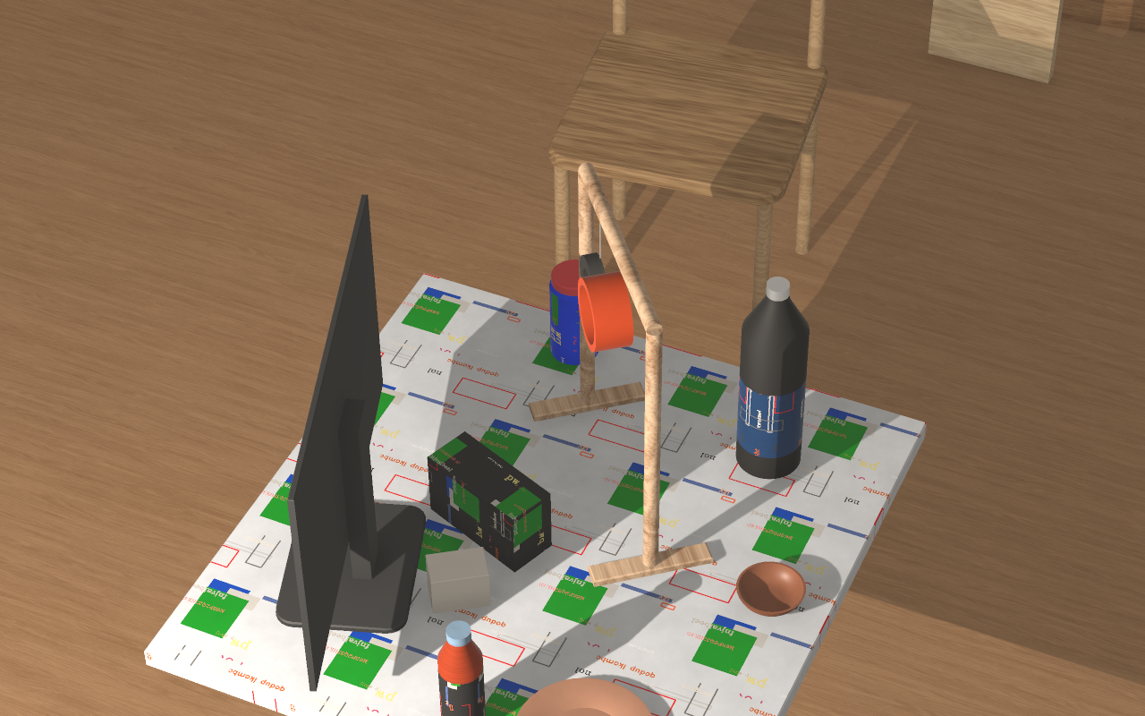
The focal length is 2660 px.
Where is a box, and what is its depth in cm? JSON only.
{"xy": [458, 580], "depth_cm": 337.3}
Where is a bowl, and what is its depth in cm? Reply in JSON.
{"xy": [770, 588], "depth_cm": 342.9}
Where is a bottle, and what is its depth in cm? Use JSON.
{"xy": [772, 385], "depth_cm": 345.8}
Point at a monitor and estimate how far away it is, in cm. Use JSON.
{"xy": [335, 486], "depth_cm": 326.7}
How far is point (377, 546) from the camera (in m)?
3.474
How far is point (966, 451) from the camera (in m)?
4.894
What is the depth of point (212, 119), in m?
5.633
